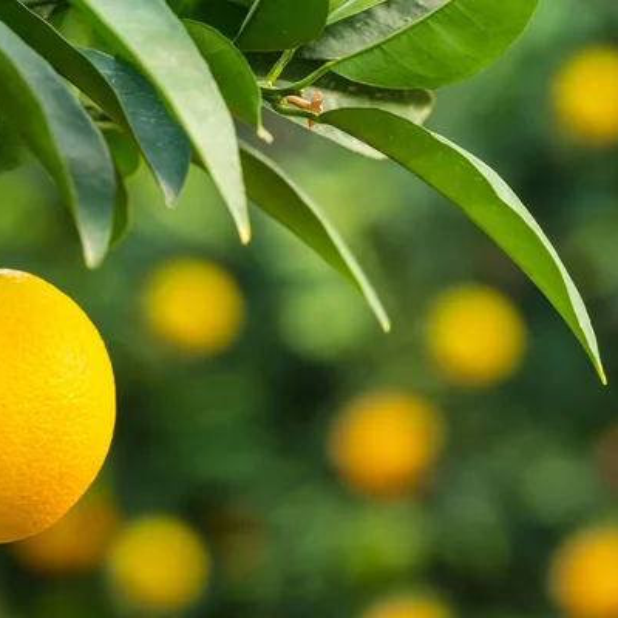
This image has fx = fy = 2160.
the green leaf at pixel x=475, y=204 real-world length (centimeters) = 10
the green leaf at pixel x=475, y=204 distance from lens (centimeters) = 58
